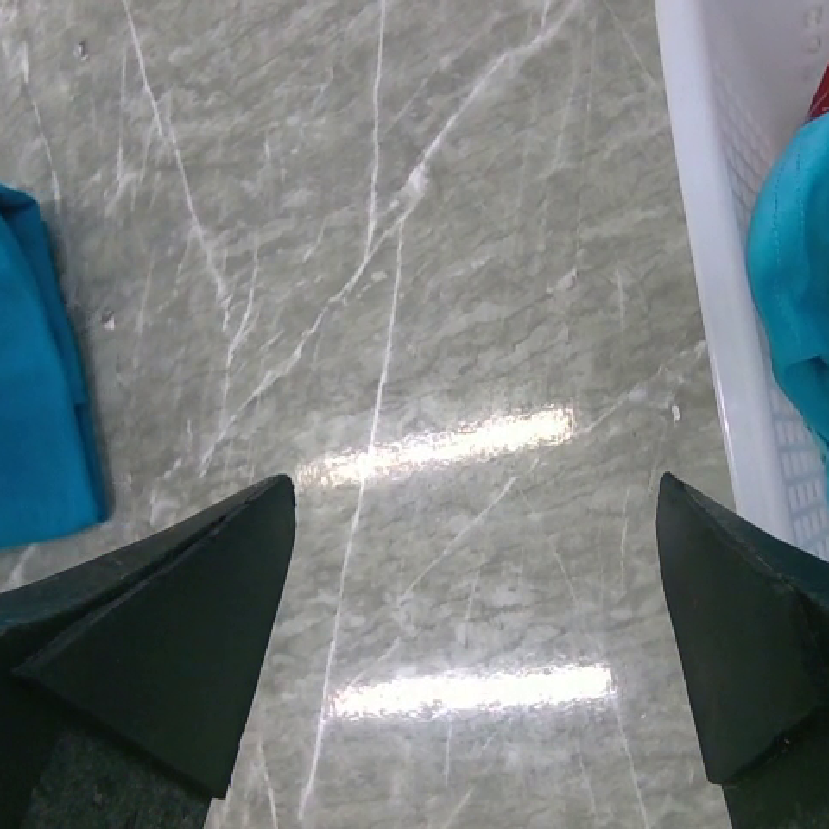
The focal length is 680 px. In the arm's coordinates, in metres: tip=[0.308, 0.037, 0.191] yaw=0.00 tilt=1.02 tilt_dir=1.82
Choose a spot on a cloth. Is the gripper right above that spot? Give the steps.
Cloth: at (16, 475)
Spot straight below the gripper: (632, 484)
Error right in the picture ~ -0.393 m
Error up in the picture ~ 0.004 m
Picture right, in the arm's axes = (cos(yaw), sin(yaw)) = (cos(0.00), sin(0.00)) = (1.000, 0.000)
Picture up, in the arm's axes = (-sin(yaw), cos(yaw)) = (0.000, 1.000)
Move = error right * picture right + error up * picture up = -0.393 * (1.000, 0.000) + 0.004 * (0.000, 1.000) = (-0.393, 0.004) m
New position = tip + move = (0.308, 0.037) + (-0.393, 0.004) = (-0.085, 0.041) m
Length of the move = sqrt((-0.393)**2 + 0.004**2) = 0.393 m
Lined up (within 0.02 m)? 0.393 >= 0.02, so no
